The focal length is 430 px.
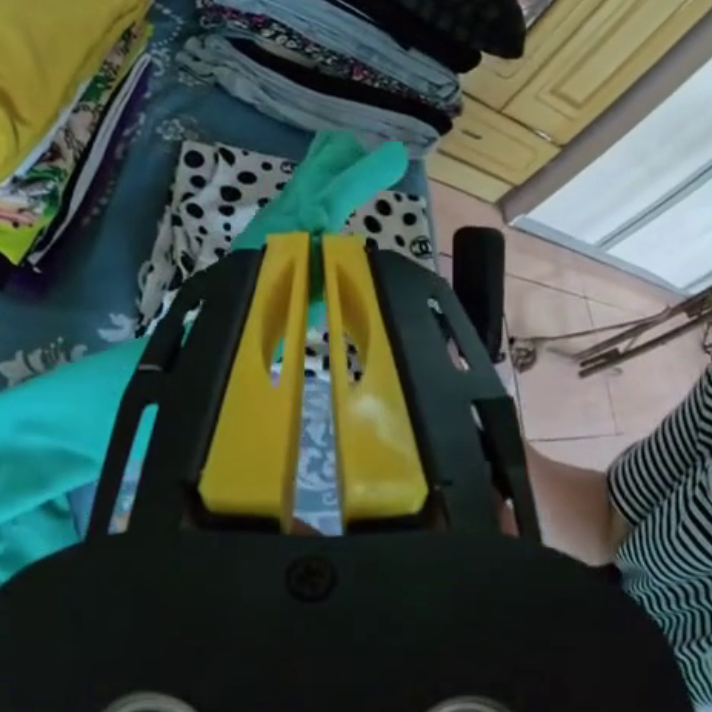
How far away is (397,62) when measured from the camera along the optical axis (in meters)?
0.920

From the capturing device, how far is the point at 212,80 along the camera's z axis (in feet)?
3.089

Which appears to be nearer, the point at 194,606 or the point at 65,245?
the point at 194,606

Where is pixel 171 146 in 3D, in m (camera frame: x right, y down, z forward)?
(-0.427, -0.471, 0.857)

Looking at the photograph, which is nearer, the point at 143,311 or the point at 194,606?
the point at 194,606

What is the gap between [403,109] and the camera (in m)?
1.029

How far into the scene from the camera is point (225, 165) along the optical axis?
0.898 m

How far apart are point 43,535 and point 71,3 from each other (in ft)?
2.795

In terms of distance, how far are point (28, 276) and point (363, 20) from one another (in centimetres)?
94.0

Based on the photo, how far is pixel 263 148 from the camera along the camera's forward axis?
984 mm

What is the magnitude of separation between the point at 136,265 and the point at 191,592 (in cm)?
90.3

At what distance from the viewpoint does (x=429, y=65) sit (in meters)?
0.925

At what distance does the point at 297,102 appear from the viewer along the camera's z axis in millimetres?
981

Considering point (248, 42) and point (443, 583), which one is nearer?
point (443, 583)

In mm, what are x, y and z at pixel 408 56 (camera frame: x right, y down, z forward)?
(149, -732, 902)

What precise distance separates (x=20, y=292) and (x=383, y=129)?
37.68 inches

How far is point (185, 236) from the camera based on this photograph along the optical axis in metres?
0.843

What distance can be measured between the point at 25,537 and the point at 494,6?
1.314 metres

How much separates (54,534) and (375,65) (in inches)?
47.86

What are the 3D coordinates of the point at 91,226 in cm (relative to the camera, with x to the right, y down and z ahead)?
(-55.4, -25.0, 76.9)

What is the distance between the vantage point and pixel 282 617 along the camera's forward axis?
0.172ft
